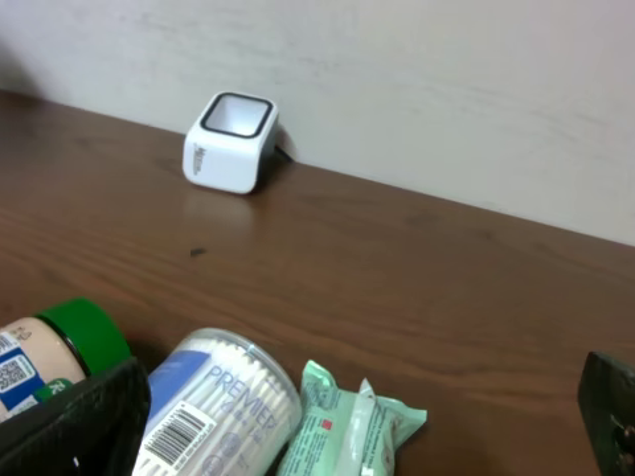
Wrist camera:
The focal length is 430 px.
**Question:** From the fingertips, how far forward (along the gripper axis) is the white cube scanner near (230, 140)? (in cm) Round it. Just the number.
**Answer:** 42

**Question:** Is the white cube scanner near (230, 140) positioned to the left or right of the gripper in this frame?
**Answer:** left

